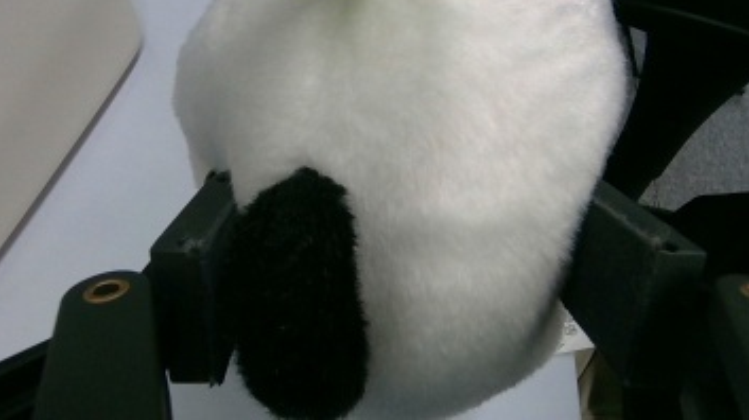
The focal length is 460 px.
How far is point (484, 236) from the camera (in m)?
0.071
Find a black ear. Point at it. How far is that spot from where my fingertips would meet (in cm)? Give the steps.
Where the fingertips would meet: at (400, 196), depth: about 11.4 cm
Black ear: at (298, 293), depth: about 6.8 cm
Ahead = object depth - fingertip depth = 6.8 - 11.4 = -4.6 cm
Right of the fingertips: about -1.9 cm
Down from the fingertips: about 1.2 cm
Distance = sqrt(ahead^2 + right^2 + down^2) = sqrt((-4.6)^2 + (-1.9)^2 + 1.2^2) = 5.1 cm
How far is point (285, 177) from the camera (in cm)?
7.3
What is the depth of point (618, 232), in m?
0.072
